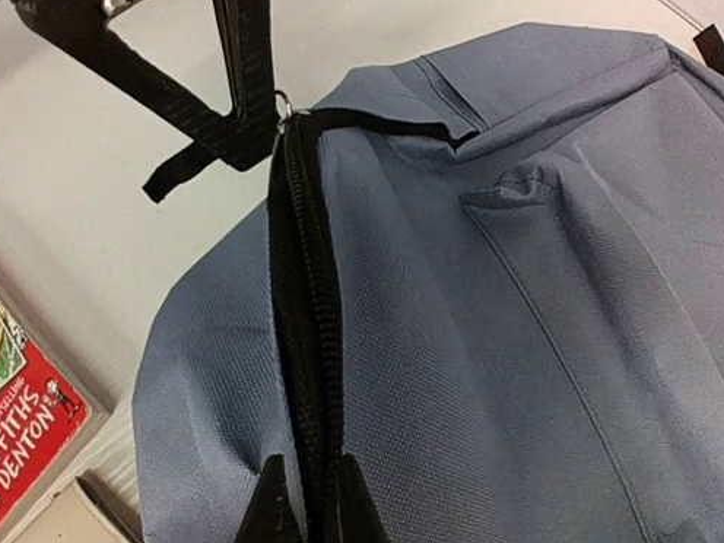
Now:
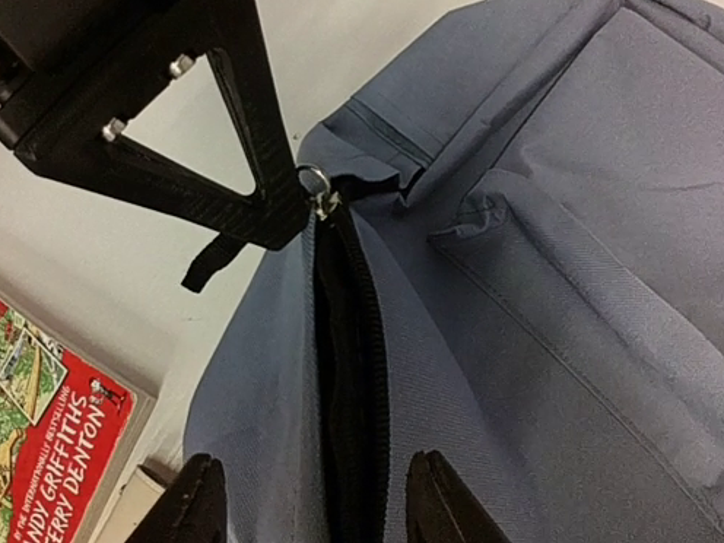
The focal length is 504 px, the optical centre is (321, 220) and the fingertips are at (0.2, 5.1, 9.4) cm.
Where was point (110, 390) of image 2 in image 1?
[65, 396]
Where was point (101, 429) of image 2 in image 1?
[47, 432]
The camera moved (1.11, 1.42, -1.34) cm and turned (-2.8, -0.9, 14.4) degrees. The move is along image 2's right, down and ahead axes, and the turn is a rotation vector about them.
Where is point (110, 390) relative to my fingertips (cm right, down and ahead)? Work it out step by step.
Same point in image 1: (65, 396)
Lens distortion: too large to triangulate
Estimated depth: about 21.9 cm
Right of the camera: about -10.2 cm
Down from the camera: about 8.2 cm
From the fingertips = (right, down, depth) - fingertips = (-10.2, 8.2, 21.9) - (0.2, 5.1, 9.4) = (-10.4, 3.1, 12.5) cm
If I closed now, would that point be between the fingertips? no
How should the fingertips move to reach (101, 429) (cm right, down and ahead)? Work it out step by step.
Same point in image 1: (47, 432)
Lens distortion: too large to triangulate
Estimated depth: about 21.4 cm
Right of the camera: about -10.6 cm
Down from the camera: about 10.2 cm
From the fingertips = (right, down, depth) - fingertips = (-10.6, 10.2, 21.4) - (0.2, 5.1, 9.4) = (-10.8, 5.1, 12.0) cm
If I closed now, would that point be between the fingertips? no
